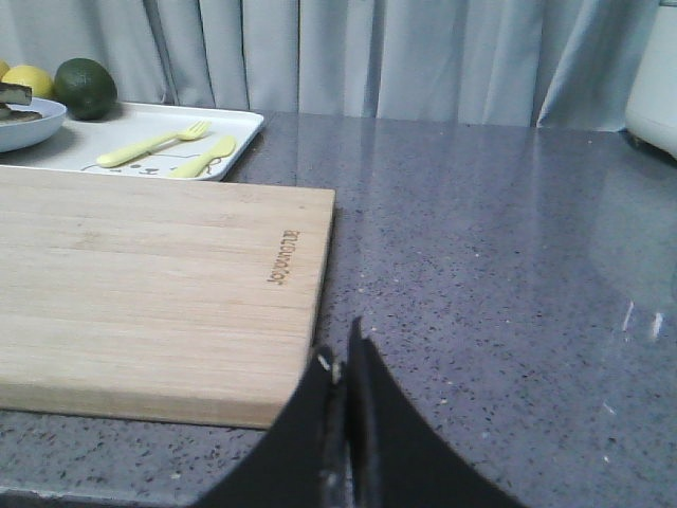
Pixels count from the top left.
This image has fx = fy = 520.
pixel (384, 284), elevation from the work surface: 0 cm.
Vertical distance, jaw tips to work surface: 8 cm.
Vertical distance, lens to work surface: 16 cm.
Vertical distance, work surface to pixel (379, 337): 0 cm.
